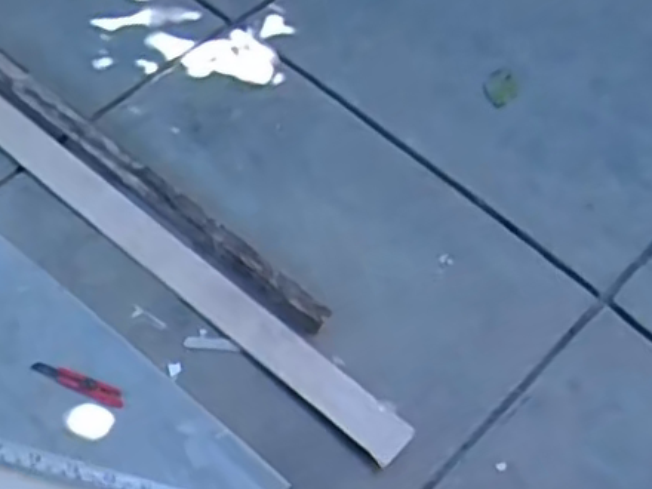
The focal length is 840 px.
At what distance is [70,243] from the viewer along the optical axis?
1.571 meters

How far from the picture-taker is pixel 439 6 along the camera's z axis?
6.681 feet

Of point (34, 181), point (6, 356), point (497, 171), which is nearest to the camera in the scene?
point (6, 356)

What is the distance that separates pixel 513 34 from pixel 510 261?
1.840 ft

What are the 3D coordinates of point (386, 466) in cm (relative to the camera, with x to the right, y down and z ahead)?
(10.1, 38.4, 145.8)

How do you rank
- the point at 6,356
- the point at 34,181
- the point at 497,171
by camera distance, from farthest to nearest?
the point at 497,171 > the point at 34,181 > the point at 6,356

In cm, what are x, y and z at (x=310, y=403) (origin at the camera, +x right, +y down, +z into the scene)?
(-2.9, 28.3, 148.5)

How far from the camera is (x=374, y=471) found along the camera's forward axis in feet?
4.774

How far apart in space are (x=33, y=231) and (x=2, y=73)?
370mm

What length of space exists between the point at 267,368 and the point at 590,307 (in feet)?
2.257

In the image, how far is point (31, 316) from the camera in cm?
145.2

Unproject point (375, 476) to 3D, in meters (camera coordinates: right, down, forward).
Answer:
(0.084, 0.402, 1.455)

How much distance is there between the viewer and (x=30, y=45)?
1761 mm

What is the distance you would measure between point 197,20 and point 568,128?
0.854 metres

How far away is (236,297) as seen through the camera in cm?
155.3

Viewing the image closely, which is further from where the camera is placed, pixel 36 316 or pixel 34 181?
pixel 34 181

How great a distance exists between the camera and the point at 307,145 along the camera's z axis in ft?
5.808

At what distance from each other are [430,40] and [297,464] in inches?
39.92

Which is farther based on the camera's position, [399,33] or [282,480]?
[399,33]

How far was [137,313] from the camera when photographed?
1508 mm

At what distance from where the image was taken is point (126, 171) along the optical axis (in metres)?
1.640

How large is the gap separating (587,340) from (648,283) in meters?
0.209

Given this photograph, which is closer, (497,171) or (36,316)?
(36,316)
